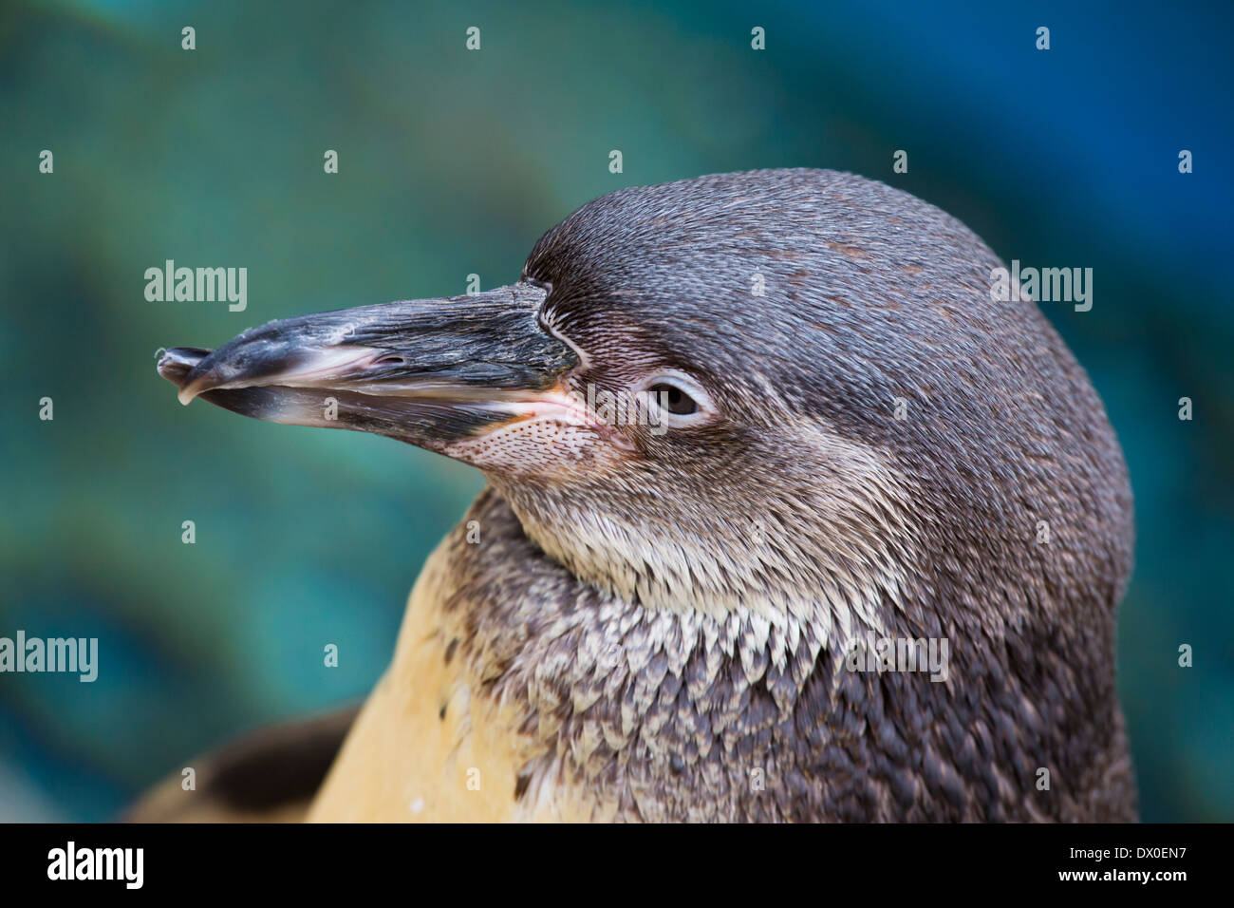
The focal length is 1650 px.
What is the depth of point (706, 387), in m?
0.239
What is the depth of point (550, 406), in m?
0.249
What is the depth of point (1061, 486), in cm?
24.7
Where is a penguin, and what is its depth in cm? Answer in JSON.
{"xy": [719, 525], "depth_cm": 24.6}
